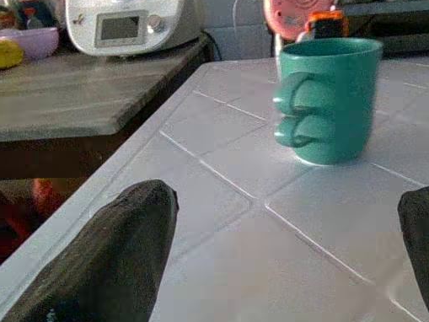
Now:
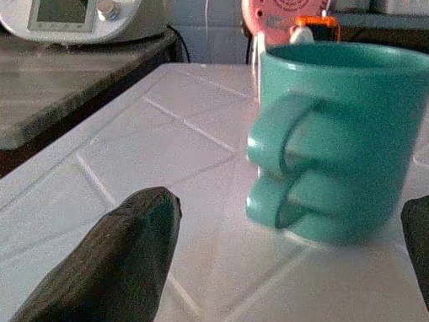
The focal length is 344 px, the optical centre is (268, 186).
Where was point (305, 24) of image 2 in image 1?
[316, 20]
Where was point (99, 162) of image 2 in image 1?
[175, 134]
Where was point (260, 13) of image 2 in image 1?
[279, 13]
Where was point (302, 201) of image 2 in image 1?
[307, 133]
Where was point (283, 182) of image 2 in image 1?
[294, 120]
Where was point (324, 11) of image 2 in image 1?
[332, 6]
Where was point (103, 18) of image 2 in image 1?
[151, 31]
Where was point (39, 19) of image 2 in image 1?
[102, 38]
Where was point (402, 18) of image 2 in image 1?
[403, 3]
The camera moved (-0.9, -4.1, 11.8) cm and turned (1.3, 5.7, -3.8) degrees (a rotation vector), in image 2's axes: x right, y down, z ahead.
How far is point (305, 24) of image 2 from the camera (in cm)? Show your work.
Match in image 1: (316, 20)
Lens distortion: small
Corrected for the turn = (316, 20) rotated by (-1.3, -5.7, 3.8) degrees = (292, 34)
Disparity in x = 292 - 305 = -13 px
Pixels from centre = 292 - 268 = 24 px
Depth = (focal length × move right - pixels from centre × move ahead) / disparity = (344 × (-0.9) - 24 × 11.8) / (-13) = (-309.6 - 283.2) / (-13) = -592.8 / (-13) = 45.6 cm
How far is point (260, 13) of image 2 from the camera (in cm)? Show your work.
Match in image 1: (279, 13)
Lens distortion: small
Corrected for the turn = (279, 13) rotated by (-1.3, -5.7, 3.8) degrees = (256, 23)
Disparity in y = 23 - 13 = 10 px
Pixels from centre = 23 - 186 = -163 px
Depth = (focal length × move down - pixels from centre × move ahead) / disparity = (344 × (-4.1) - (-163) × 11.8) / 10 = (-1410.4 - (-1923.4)) / 10 = 513 / 10 = 51.3 cm
